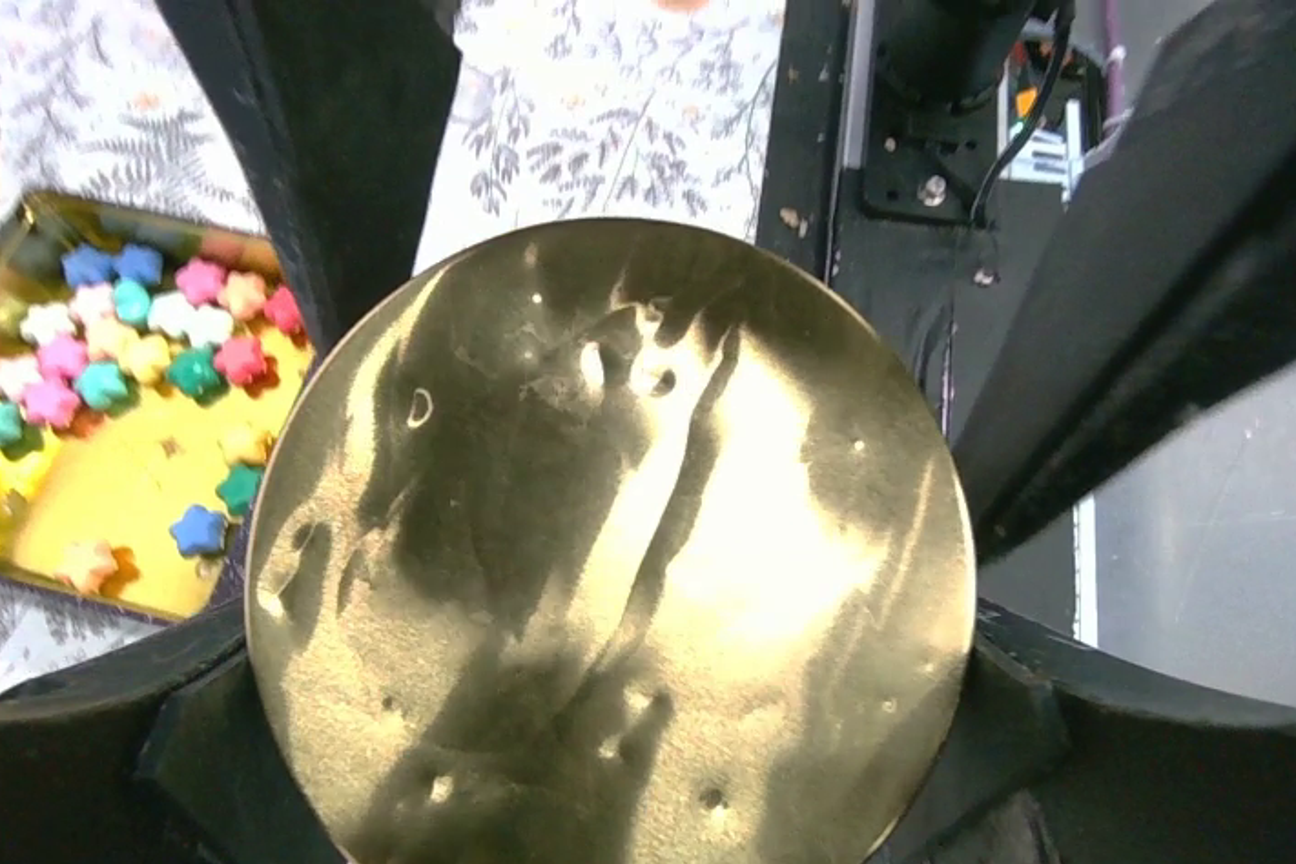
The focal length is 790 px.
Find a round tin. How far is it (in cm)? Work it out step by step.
Pixel: (604, 549)
Endpoints: (248, 546), (972, 546)
Size in the image = 972 − 248 = 724 px
Actual size ≈ 8.1 cm
Depth = focal length × actual size / size in the image = 790 × 8.1 / 724 = 8.8 cm
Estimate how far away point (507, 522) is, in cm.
8.7
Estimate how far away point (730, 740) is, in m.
0.083
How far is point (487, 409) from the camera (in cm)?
9.0
